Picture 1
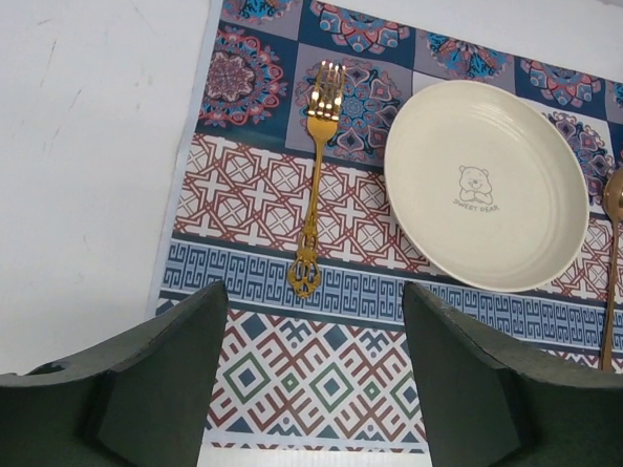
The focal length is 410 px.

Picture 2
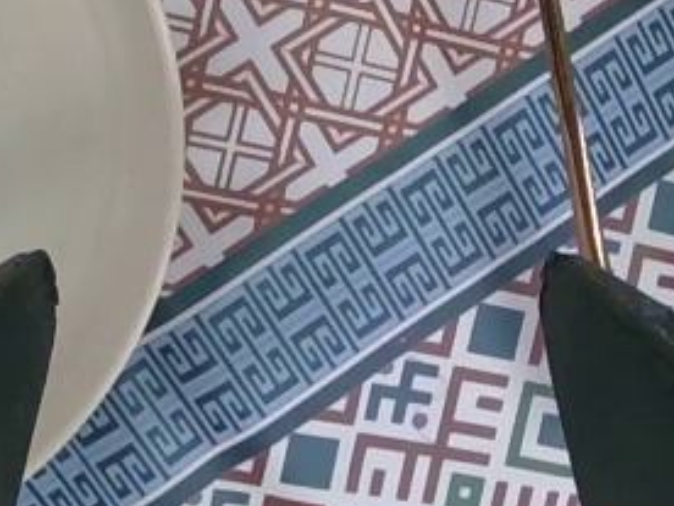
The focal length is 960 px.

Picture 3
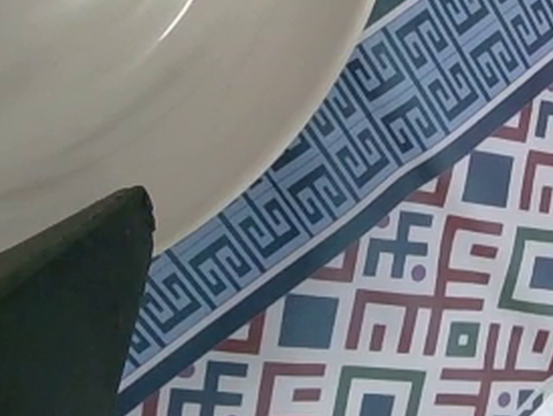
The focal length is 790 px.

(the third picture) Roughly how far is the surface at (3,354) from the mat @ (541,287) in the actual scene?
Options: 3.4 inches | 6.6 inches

6.6 inches

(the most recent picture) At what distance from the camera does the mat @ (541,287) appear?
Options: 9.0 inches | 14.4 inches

9.0 inches

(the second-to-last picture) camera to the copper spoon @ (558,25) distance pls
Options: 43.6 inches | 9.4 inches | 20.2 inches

9.4 inches

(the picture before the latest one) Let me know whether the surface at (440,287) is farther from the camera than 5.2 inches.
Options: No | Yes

Yes

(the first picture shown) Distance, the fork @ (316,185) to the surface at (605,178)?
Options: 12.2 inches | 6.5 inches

12.2 inches

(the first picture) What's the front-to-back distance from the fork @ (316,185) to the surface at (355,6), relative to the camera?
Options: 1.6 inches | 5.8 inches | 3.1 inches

3.1 inches

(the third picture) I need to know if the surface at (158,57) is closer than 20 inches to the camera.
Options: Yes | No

Yes

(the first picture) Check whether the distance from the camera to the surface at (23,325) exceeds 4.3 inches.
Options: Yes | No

Yes

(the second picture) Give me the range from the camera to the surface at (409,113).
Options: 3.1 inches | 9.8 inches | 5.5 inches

9.8 inches

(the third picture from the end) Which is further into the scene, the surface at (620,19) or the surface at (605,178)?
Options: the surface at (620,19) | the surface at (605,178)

the surface at (620,19)

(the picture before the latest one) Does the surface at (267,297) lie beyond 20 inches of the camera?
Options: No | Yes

No

